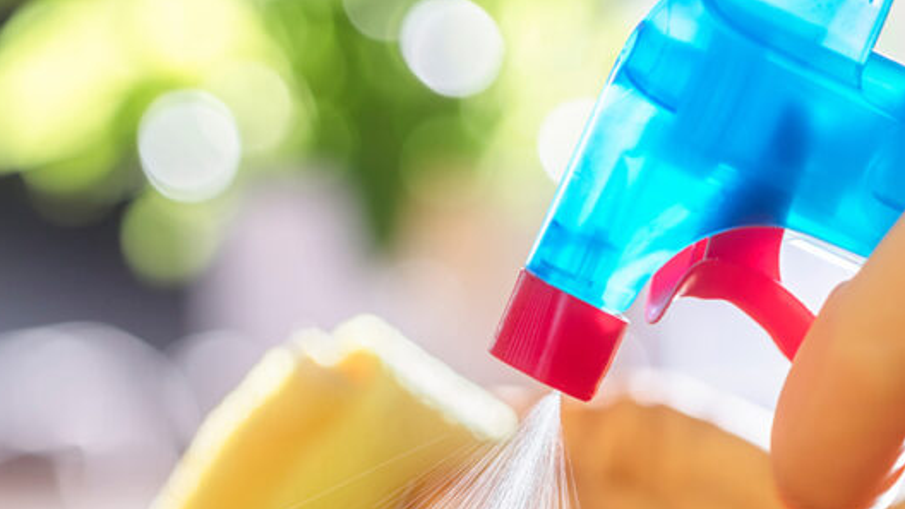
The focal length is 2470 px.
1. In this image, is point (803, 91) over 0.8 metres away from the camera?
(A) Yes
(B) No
(B) No
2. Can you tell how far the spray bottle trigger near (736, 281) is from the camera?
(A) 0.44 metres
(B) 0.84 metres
(A) 0.44 metres
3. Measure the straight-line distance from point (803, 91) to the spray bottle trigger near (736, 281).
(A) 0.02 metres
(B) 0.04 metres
(B) 0.04 metres
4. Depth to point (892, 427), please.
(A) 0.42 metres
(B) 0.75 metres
(A) 0.42 metres
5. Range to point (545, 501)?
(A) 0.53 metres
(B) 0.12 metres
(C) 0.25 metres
(A) 0.53 metres
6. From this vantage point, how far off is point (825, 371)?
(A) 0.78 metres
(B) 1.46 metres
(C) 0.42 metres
(C) 0.42 metres
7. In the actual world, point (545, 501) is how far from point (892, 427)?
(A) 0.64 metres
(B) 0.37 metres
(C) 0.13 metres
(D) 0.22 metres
(C) 0.13 metres
